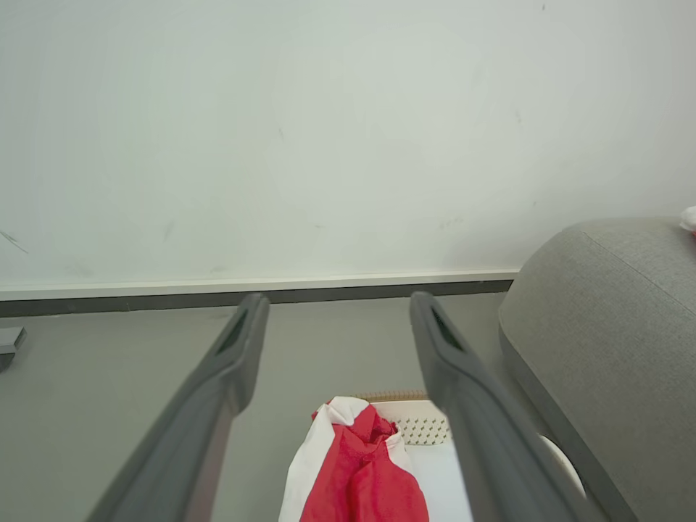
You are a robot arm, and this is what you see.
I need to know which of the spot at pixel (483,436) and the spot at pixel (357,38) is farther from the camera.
the spot at pixel (357,38)

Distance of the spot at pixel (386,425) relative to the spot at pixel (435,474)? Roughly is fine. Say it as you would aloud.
four inches

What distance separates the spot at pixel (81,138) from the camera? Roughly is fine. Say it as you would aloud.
twenty-one inches

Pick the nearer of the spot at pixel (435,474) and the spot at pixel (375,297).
the spot at pixel (435,474)

